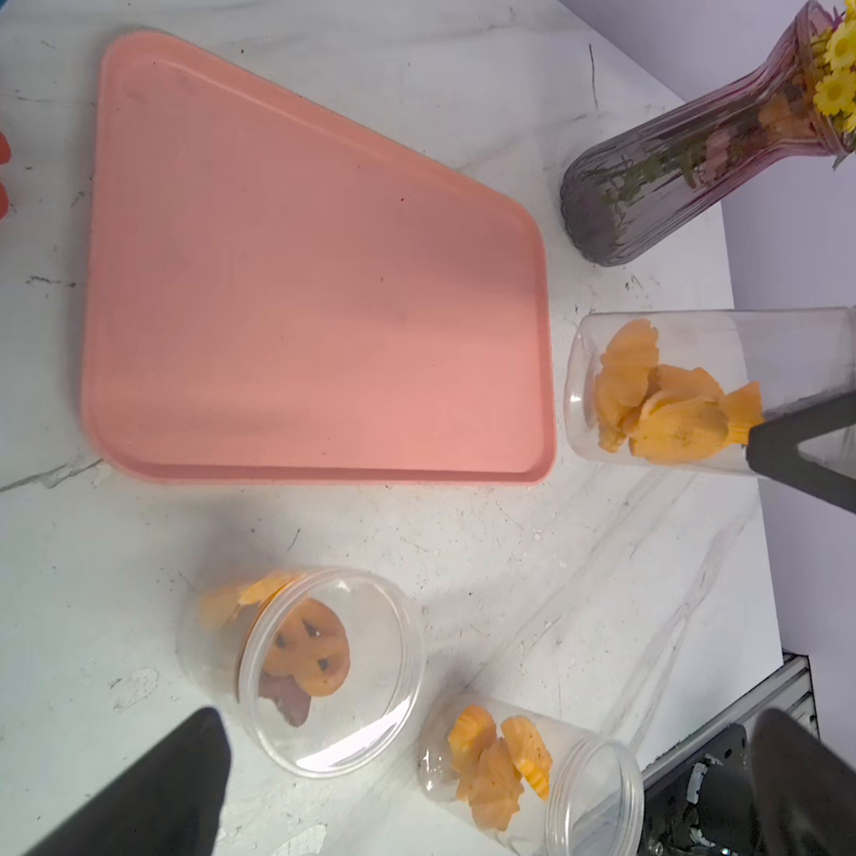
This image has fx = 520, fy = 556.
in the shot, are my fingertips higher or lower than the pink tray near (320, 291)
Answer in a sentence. In the shot, the fingertips appear lower than the pink tray near (320, 291).
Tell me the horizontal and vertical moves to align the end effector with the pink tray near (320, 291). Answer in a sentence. The move is 10.8 centimetres to the left and 2.2 centimetres up.
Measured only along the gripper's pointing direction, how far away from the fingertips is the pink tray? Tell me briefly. 26.3 centimetres along the approach axis.
